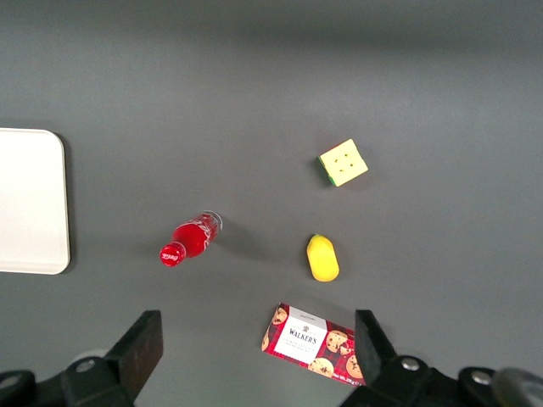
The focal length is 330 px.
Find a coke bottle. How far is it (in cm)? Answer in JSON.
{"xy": [190, 241], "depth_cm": 46.6}
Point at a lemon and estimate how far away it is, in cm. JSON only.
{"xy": [321, 258], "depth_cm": 55.3}
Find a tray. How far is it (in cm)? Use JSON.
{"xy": [53, 255], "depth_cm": 61.3}
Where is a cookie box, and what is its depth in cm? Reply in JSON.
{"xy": [316, 342], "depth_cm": 58.0}
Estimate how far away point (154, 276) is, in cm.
61.5
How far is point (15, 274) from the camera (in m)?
0.623
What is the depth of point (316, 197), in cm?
58.5
